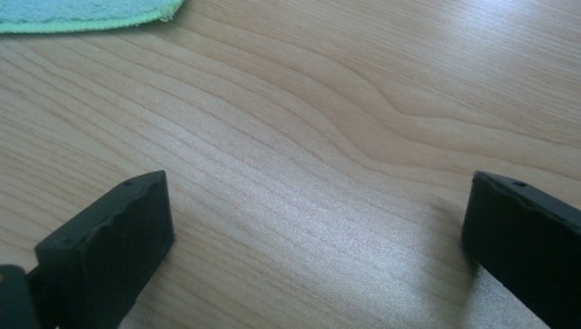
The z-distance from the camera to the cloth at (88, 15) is 13.8 cm.
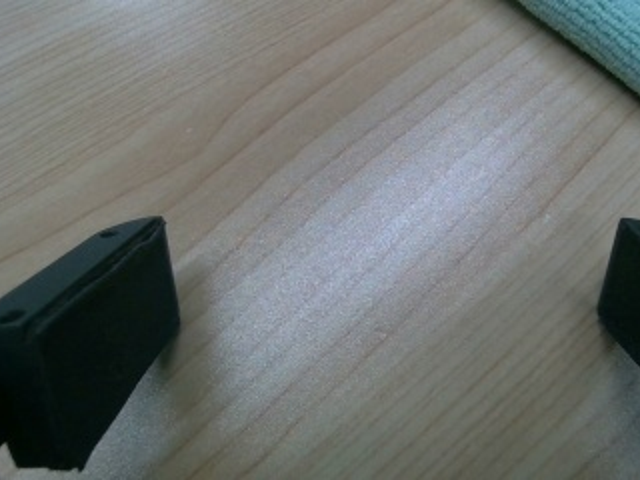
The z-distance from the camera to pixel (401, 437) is 8.6 cm.
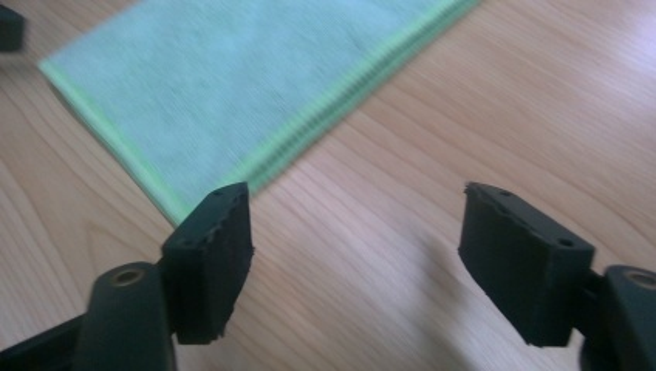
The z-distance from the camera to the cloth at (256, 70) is 15.0 cm.
